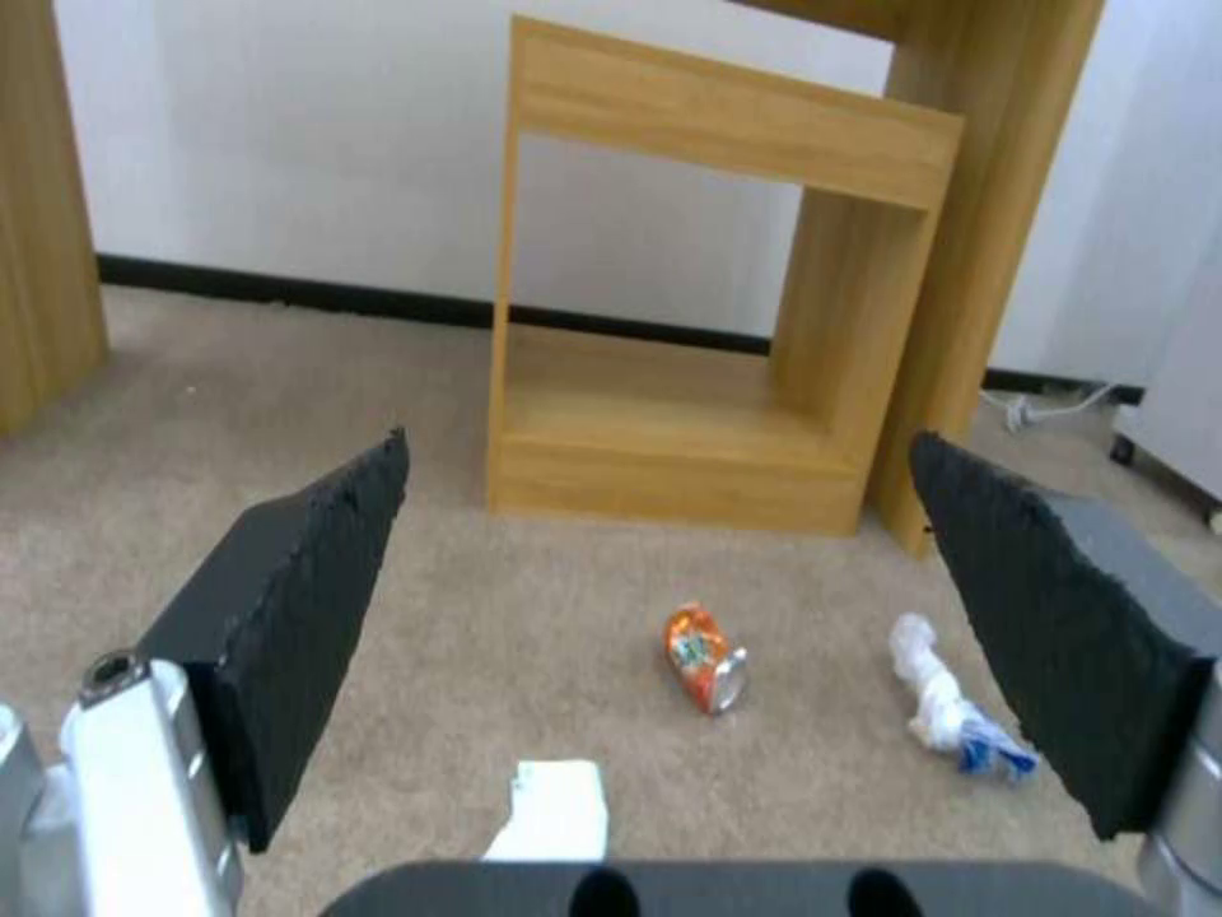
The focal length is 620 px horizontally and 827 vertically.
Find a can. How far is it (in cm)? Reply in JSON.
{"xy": [702, 655], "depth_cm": 67.9}
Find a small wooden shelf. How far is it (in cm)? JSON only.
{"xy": [712, 275], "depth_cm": 141.8}
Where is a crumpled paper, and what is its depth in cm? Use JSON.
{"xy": [948, 706], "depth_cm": 65.6}
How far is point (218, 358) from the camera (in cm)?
108.1
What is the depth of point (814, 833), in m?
0.579
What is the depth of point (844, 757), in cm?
65.3
